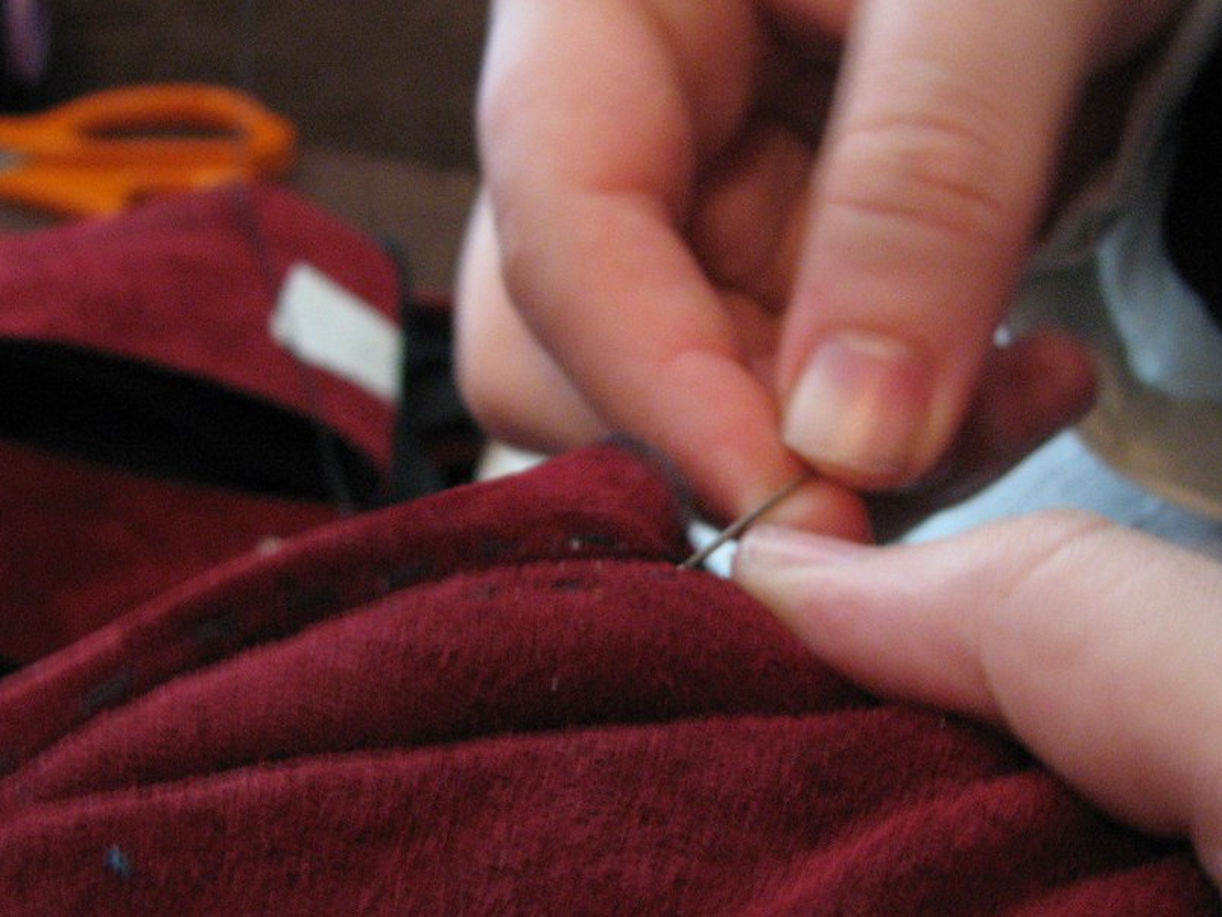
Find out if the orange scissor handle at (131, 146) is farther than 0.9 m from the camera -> Nope
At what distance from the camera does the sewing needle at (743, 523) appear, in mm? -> 186 mm
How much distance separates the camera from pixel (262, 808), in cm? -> 14.4 cm
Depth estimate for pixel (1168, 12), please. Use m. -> 0.211 m
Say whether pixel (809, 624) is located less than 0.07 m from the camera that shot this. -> Nope
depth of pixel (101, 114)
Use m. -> 0.387 m
